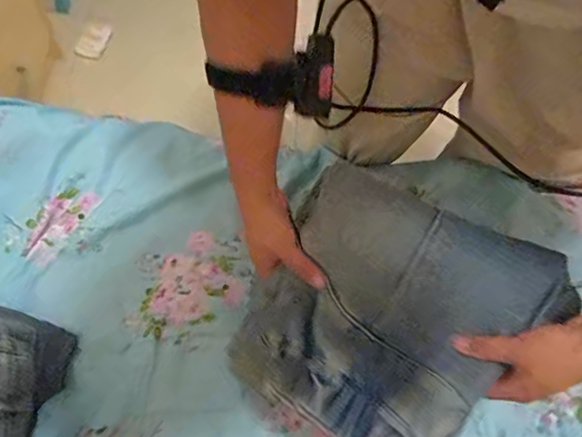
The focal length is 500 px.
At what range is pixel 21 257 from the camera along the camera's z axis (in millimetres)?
560

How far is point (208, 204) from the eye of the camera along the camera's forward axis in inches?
24.34

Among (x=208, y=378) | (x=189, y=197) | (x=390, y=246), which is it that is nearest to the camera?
(x=390, y=246)

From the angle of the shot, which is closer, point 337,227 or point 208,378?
point 337,227

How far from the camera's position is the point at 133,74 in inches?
47.18

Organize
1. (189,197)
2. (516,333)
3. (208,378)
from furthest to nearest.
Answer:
1. (189,197)
2. (208,378)
3. (516,333)

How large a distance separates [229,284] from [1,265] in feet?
0.891

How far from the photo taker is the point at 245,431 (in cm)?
52.3

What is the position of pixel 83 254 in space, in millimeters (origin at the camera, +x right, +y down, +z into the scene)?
(-250, 44, 567)

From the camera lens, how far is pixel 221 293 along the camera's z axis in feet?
1.905

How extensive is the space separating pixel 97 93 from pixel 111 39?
0.426 ft

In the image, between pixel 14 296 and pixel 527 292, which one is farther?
pixel 14 296

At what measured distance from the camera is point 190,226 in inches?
23.90

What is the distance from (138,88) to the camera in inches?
47.28

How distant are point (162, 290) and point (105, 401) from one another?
0.140m

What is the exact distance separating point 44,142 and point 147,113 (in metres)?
0.599

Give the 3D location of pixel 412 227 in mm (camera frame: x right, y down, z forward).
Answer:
(105, 10, 457)

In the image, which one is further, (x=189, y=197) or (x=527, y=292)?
(x=189, y=197)

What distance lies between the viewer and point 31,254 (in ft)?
1.841

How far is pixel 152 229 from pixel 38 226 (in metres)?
0.138

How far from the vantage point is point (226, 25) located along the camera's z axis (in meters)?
0.395

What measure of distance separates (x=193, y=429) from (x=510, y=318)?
336 millimetres

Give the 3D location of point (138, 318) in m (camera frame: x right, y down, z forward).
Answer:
(-0.181, 0.118, 0.559)
